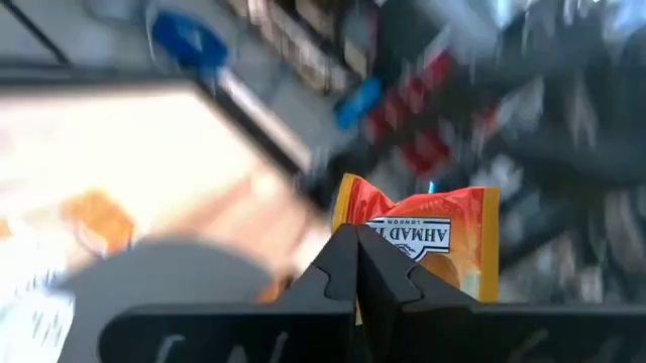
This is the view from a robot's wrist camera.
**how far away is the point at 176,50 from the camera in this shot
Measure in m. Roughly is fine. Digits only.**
2.6

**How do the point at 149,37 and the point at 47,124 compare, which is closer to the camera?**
point at 47,124

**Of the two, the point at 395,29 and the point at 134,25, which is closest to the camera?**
point at 134,25

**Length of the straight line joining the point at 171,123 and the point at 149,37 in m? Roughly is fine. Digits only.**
2.5

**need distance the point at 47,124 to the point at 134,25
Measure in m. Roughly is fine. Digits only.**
2.7

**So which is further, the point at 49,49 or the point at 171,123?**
point at 49,49

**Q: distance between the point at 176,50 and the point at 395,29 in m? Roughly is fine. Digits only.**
2.9

